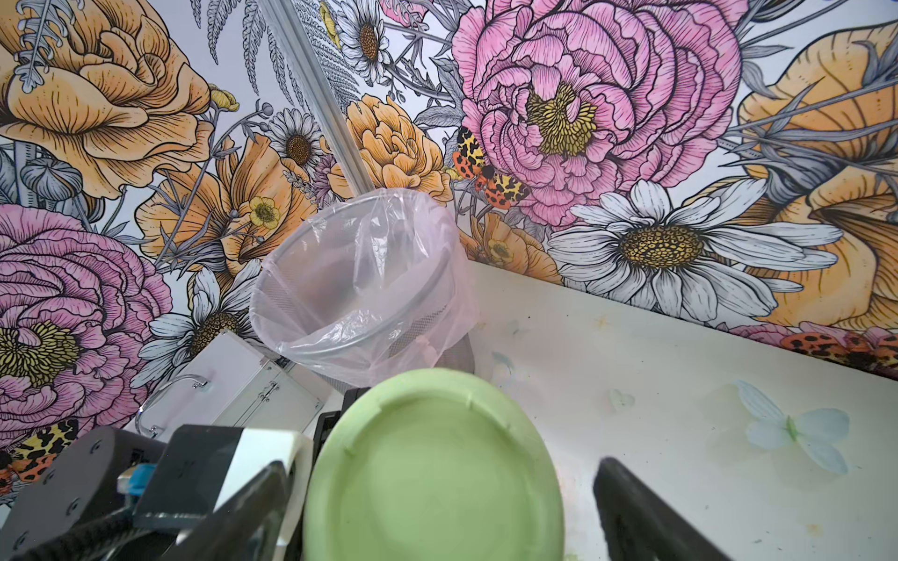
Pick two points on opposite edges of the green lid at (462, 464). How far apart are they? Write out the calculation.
Physical size ≈ 7.5 cm
Edges: (315, 464), (552, 464)
Size in pixels = 552 - 315 = 237 px
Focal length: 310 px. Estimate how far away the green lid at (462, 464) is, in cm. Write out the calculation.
Distance = focal length · physical size / size in pixels = 310 · 7.5 / 237 = 9.8 cm
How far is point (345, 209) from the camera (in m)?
0.461
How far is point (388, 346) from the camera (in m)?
0.314
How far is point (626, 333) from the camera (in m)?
0.532
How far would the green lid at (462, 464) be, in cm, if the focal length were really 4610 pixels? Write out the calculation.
Distance = focal length · physical size / size in pixels = 4610 · 7.5 / 237 = 145.9 cm
